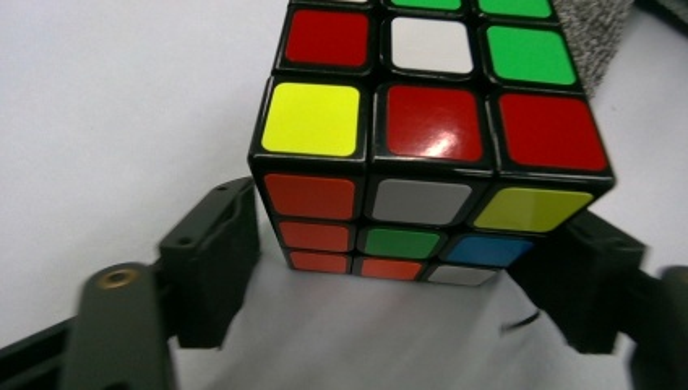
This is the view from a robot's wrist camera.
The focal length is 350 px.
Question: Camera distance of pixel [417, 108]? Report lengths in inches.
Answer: 2.3 inches

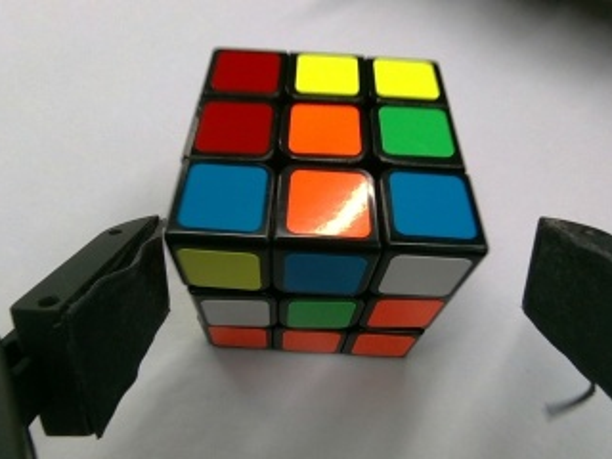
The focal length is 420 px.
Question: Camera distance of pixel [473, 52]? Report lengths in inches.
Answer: 8.0 inches

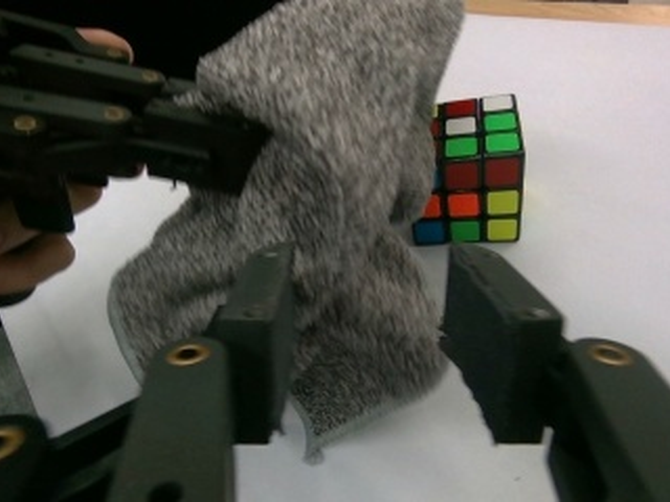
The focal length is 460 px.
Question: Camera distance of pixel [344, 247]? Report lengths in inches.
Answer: 5.6 inches

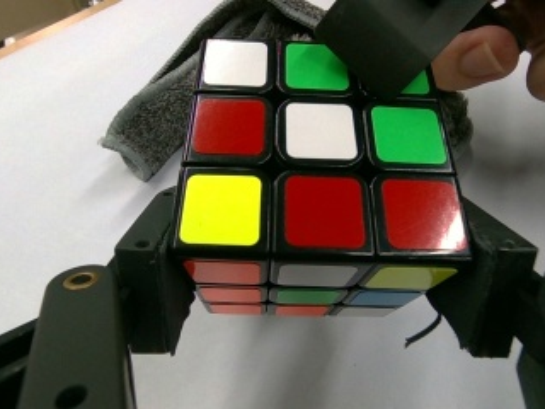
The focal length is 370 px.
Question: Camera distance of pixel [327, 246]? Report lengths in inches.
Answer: 2.5 inches

